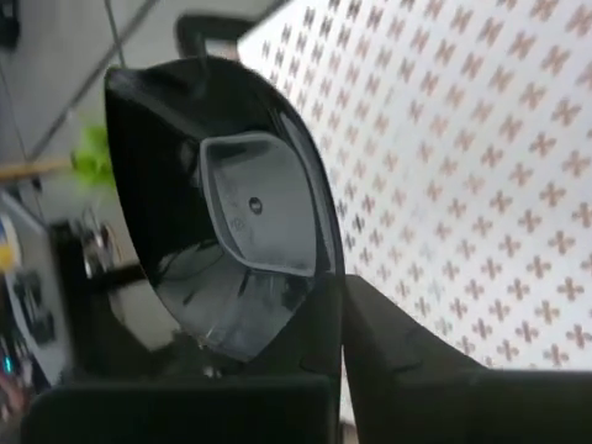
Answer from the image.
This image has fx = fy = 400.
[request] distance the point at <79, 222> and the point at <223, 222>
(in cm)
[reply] 421.1 centimeters.
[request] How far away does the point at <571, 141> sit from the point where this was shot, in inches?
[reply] 4.6 inches.
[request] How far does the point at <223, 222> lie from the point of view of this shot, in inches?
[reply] 5.5 inches.
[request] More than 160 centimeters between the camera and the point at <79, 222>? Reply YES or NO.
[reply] YES.
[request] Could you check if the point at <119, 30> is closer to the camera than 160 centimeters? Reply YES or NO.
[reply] NO.
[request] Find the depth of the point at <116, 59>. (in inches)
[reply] 99.9 inches.
